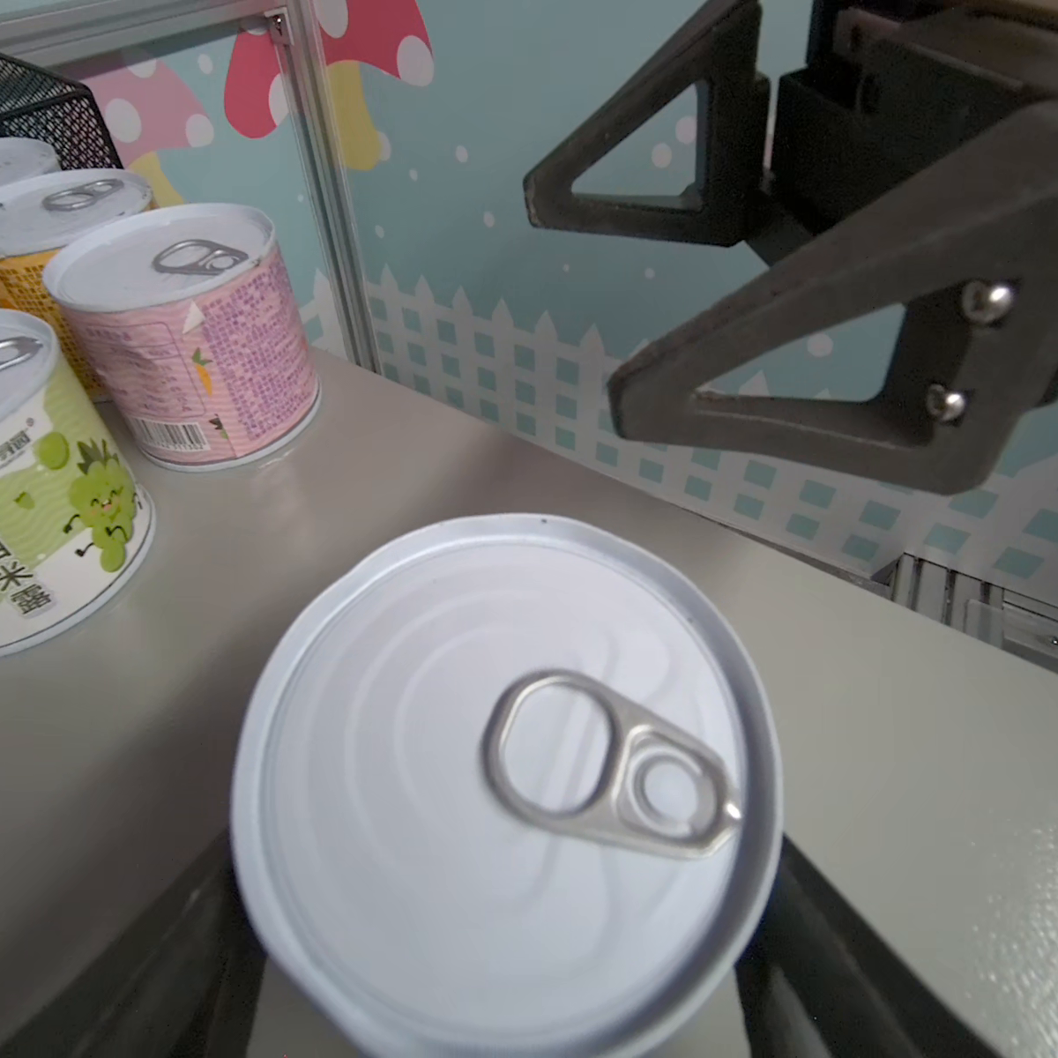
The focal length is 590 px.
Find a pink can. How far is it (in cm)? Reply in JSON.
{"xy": [170, 288], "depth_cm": 18.5}
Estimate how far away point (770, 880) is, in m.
0.069
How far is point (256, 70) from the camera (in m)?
0.624
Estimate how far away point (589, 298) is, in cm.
64.0
